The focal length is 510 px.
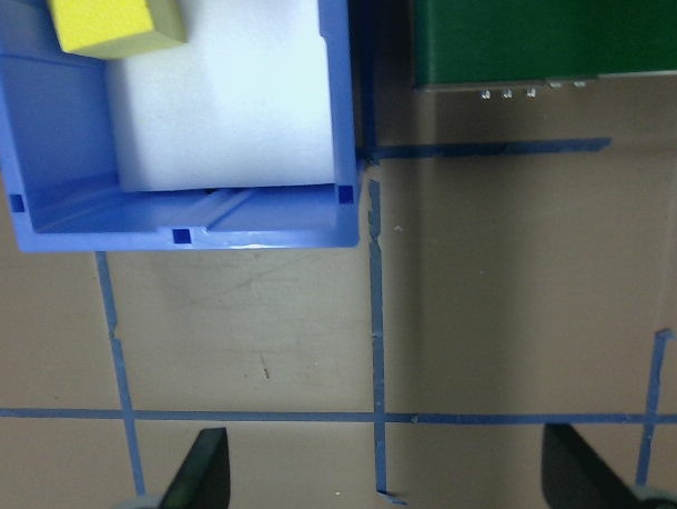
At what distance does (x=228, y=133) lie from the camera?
38.1cm

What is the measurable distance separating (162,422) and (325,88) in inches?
13.68

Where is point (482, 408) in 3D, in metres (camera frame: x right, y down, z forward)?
(0.129, 0.138, 0.462)

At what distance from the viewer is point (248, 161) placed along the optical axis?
1.265 ft

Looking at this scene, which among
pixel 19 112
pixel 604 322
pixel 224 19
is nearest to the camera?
pixel 19 112

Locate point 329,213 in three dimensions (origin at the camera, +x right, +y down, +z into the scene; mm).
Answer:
(-6, -26, 328)

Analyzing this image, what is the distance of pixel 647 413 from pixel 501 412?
126mm

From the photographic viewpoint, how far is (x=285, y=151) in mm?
381

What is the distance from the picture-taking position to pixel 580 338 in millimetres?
436

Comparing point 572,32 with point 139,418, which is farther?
point 139,418

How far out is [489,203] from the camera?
41.2 centimetres

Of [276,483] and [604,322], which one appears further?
[276,483]

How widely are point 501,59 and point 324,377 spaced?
29.8 cm

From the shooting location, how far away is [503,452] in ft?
1.548

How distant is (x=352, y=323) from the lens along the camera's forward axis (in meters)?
0.450

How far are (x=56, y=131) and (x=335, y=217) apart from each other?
18.8cm

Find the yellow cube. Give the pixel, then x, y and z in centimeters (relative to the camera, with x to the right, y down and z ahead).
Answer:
(111, 19), at (-13.7, -14.2, 31.1)

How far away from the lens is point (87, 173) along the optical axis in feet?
1.169
